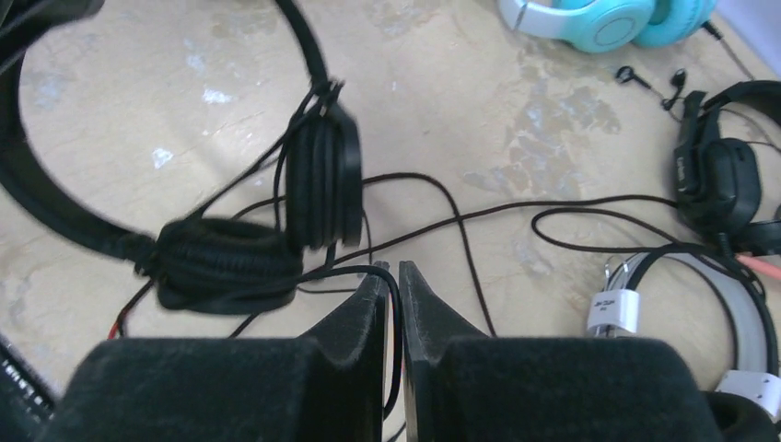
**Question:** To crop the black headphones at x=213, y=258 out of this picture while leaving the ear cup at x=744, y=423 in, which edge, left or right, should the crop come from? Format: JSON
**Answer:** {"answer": "left"}

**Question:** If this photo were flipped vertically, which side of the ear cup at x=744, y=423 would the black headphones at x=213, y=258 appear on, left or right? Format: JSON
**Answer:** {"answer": "left"}

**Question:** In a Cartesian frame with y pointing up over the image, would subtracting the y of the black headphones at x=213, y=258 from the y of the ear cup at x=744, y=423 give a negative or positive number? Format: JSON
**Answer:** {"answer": "negative"}

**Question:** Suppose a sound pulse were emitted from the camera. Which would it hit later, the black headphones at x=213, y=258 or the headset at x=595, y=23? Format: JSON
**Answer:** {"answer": "the headset"}

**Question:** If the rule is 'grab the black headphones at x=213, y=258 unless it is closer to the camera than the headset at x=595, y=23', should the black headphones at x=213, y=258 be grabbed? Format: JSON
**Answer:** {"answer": "no"}

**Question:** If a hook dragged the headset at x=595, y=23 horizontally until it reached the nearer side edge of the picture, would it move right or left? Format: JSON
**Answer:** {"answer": "right"}

